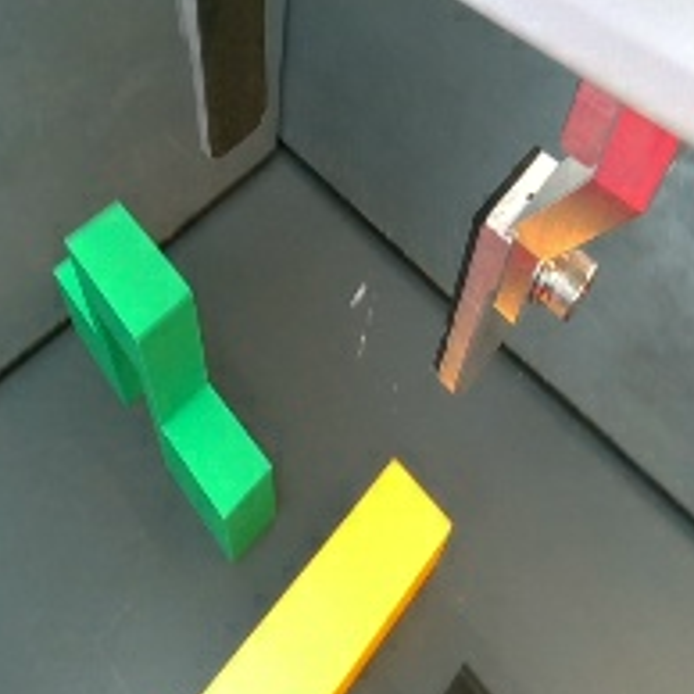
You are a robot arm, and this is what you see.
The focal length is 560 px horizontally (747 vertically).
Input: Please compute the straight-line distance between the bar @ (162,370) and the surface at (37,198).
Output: 151 mm
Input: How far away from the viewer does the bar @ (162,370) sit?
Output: 252 mm
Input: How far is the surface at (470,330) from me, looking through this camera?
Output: 129 mm
